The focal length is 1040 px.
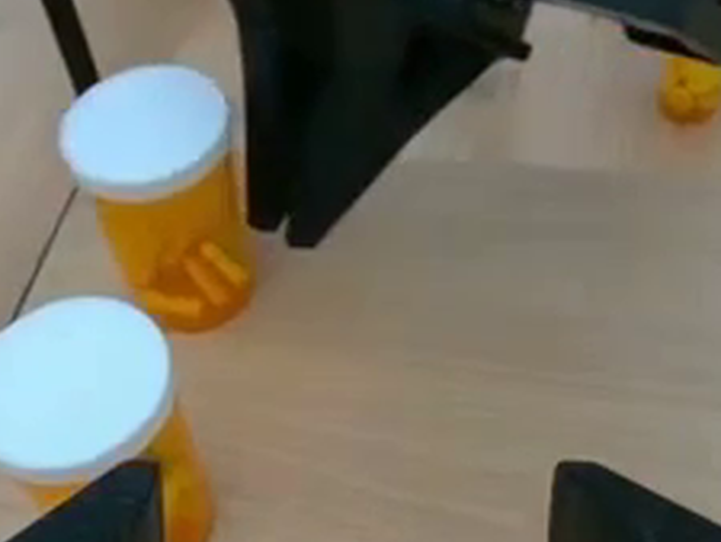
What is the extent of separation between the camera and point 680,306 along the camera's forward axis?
0.981ft

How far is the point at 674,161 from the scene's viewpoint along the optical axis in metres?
0.40

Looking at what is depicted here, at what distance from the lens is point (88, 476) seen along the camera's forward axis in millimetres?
205

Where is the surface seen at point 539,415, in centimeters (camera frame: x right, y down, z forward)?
(4.6, 3.8, 27.9)

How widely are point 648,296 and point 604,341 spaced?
0.02 m

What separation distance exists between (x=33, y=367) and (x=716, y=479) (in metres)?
0.17

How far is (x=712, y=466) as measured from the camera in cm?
26.5

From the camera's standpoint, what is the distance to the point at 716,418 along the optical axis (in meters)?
0.27

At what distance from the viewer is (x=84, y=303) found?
229 millimetres

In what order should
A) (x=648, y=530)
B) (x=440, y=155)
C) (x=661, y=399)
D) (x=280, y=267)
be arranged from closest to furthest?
1. (x=648, y=530)
2. (x=661, y=399)
3. (x=280, y=267)
4. (x=440, y=155)

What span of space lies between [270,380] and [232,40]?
8.92 inches

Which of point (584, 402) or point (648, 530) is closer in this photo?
point (648, 530)

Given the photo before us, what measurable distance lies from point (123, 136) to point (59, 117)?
0.20m

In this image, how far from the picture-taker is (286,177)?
282 millimetres

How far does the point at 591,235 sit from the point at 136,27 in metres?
0.26

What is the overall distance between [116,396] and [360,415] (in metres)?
0.09

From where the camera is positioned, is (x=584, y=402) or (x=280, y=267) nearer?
(x=584, y=402)

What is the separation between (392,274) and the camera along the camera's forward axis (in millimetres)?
315

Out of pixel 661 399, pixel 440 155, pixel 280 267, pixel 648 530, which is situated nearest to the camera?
pixel 648 530

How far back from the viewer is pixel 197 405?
289 mm

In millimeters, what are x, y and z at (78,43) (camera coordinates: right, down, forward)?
(-93, -74, 337)

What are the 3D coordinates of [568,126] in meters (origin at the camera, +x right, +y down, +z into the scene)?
(0.079, -0.055, 0.415)
